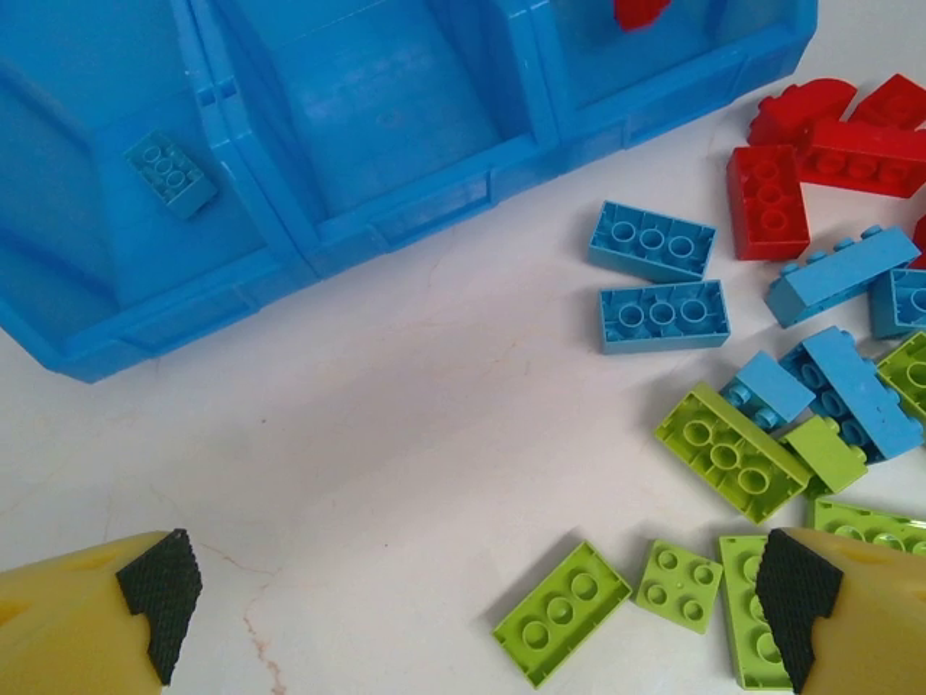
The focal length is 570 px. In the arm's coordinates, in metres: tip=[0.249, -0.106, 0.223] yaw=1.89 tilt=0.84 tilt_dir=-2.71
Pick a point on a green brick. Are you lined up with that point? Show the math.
Green brick: pixel (741, 462)
Going straight down, the gripper lands at: (530, 571)
Offset right in the picture ≈ 0.104 m
Offset up in the picture ≈ 0.047 m
Picture right, in the arm's axes = (cos(yaw), sin(yaw)) = (cos(1.89), sin(1.89)) = (-0.314, 0.949)
Picture up, in the arm's axes = (-sin(yaw), cos(yaw)) = (-0.949, -0.314)
Move = offset right × picture right + offset up × picture up = 0.104 × (-0.314, 0.949) + 0.047 × (-0.949, -0.314) = (-0.077, 0.084) m
Goal = tip + move = (0.249, -0.106) + (-0.077, 0.084) = (0.172, -0.022) m
Distance to move = √((-0.077)² + 0.084²) = 0.114 m
Lined up (within 0.02 m)? 0.114 ≥ 0.02, so no
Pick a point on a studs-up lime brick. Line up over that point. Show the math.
Studs-up lime brick: pixel (583, 590)
Going straight down, the gripper lands at: (530, 571)
Offset right in the picture ≈ 0.026 m
Offset up in the picture ≈ -0.008 m
Picture right, in the arm's axes = (cos(yaw), sin(yaw)) = (cos(1.89), sin(1.89)) = (-0.314, 0.949)
Picture up, in the arm's axes = (-sin(yaw), cos(yaw)) = (-0.949, -0.314)
Move = offset right × picture right + offset up × picture up = 0.026 × (-0.314, 0.949) + (-0.008) × (-0.949, -0.314) = (-0.001, 0.027) m
Goal = tip + move = (0.249, -0.106) + (-0.001, 0.027) = (0.248, -0.079) m
Distance to move = √((-0.001)² + 0.027²) = 0.027 m
Lined up to begin with (within 0.02 m)? 0.027 ≥ 0.02, so no
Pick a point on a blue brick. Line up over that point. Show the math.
Blue brick: pixel (654, 246)
Going straight down, the gripper lands at: (530, 571)
Offset right in the picture ≈ 0.081 m
Offset up in the picture ≈ 0.170 m
Picture right, in the arm's axes = (cos(yaw), sin(yaw)) = (cos(1.89), sin(1.89)) = (-0.314, 0.949)
Picture up, in the arm's axes = (-sin(yaw), cos(yaw)) = (-0.949, -0.314)
Move = offset right × picture right + offset up × picture up = 0.081 × (-0.314, 0.949) + 0.170 × (-0.949, -0.314) = (-0.187, 0.023) m
Goal = tip + move = (0.249, -0.106) + (-0.187, 0.023) = (0.062, -0.083) m
Distance to move = √((-0.187)² + 0.023²) = 0.188 m
Lined up to begin with (within 0.02 m)? 0.188 ≥ 0.02, so no
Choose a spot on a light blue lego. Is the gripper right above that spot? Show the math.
Light blue lego: pixel (660, 317)
Going straight down, the gripper lands at: (530, 571)
Offset right in the picture ≈ 0.078 m
Offset up in the picture ≈ 0.128 m
Picture right, in the arm's axes = (cos(yaw), sin(yaw)) = (cos(1.89), sin(1.89)) = (-0.314, 0.949)
Picture up, in the arm's axes = (-sin(yaw), cos(yaw)) = (-0.949, -0.314)
Move = offset right × picture right + offset up × picture up = 0.078 × (-0.314, 0.949) + 0.128 × (-0.949, -0.314) = (-0.146, 0.034) m
Goal = tip + move = (0.249, -0.106) + (-0.146, 0.034) = (0.103, -0.072) m
Distance to move = √((-0.146)² + 0.034²) = 0.150 m
Lined up (within 0.02 m)? 0.150 ≥ 0.02, so no
